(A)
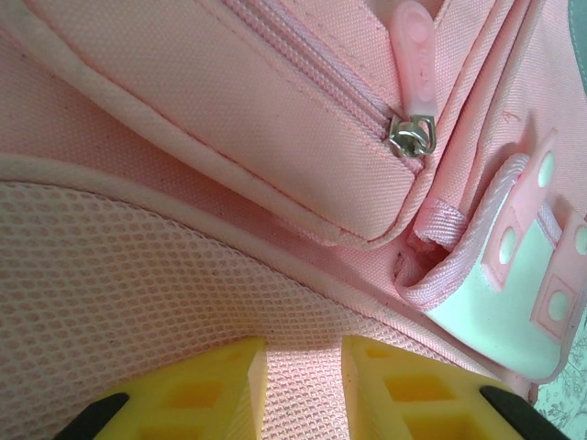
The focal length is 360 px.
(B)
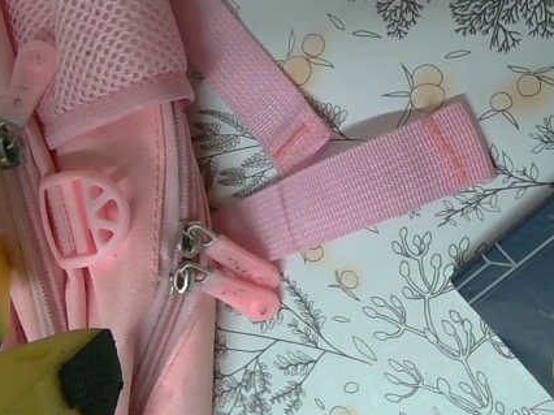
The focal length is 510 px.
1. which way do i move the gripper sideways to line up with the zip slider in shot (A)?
Right.
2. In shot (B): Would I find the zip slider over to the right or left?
Left.
